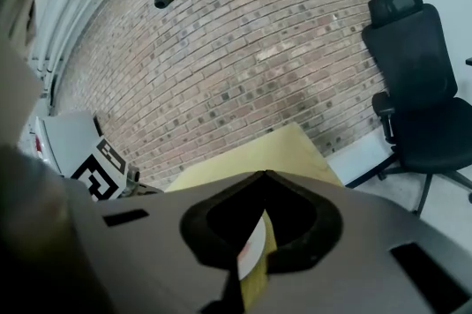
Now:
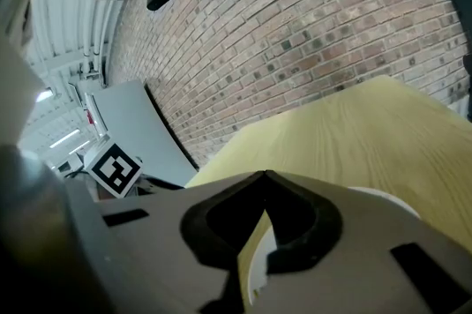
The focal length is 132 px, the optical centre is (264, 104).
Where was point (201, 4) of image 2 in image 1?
[156, 51]
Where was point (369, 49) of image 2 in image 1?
[291, 99]
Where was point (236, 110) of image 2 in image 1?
[182, 151]
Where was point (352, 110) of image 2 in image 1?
[262, 153]
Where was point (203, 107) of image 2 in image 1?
[151, 147]
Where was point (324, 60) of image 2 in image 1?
[255, 109]
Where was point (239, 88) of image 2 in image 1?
[185, 131]
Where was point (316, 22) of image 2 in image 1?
[249, 79]
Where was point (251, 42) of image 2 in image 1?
[197, 92]
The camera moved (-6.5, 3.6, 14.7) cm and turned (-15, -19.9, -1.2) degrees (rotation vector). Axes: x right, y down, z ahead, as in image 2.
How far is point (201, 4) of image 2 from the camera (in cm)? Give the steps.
Match in image 1: (156, 51)
Lens distortion: too large to triangulate
Depth by eye ~ 63.6 cm
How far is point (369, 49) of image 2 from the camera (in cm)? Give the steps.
Match in image 1: (291, 99)
Lens distortion: too large to triangulate
Depth by eye ~ 47.1 cm
